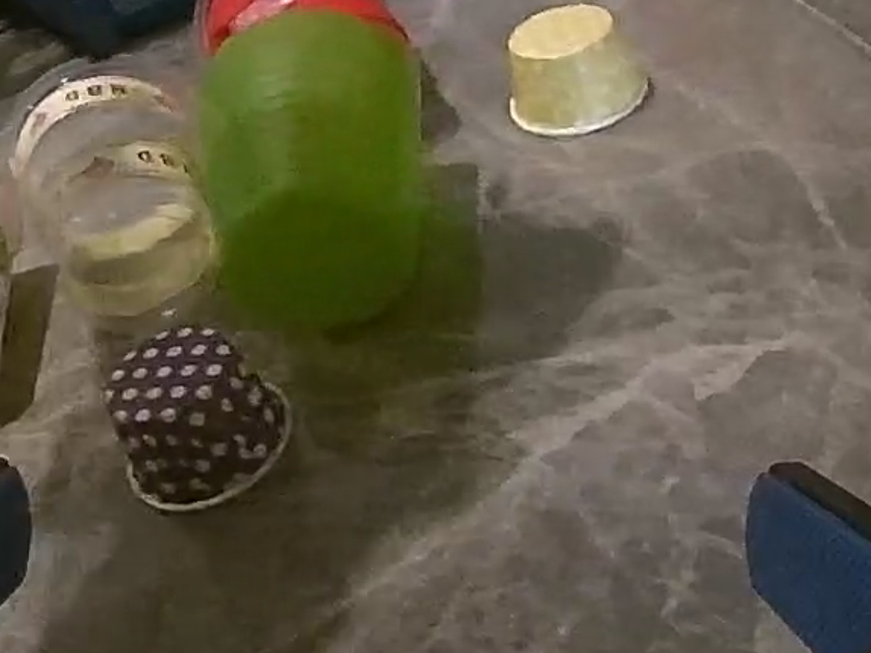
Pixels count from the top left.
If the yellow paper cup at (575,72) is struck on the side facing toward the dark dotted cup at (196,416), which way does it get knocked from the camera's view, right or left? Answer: right
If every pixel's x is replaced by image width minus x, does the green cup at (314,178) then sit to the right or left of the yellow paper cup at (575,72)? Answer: right
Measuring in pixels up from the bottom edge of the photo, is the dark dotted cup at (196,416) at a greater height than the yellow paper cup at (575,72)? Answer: no
